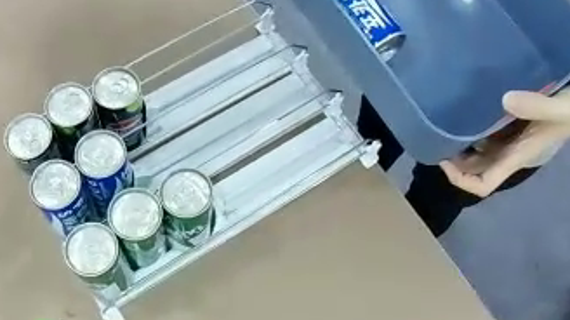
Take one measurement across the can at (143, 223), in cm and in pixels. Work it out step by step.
Actual size ≈ 4.7 cm
Endpoints: (118, 237), (163, 214)
Size in pixels = √((163 − 118)² + (237 − 214)²) = 51 px
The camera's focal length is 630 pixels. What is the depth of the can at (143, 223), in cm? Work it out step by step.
Distance = focal length × actual size ÷ size in pixels = 630 × 4.7 ÷ 51 = 58.1 cm
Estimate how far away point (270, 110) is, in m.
0.780
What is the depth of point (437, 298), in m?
0.699
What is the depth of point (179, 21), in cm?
83.3
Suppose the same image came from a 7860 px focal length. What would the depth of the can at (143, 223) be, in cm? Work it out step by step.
Distance = focal length × actual size ÷ size in pixels = 7860 × 4.7 ÷ 51 = 724.4 cm
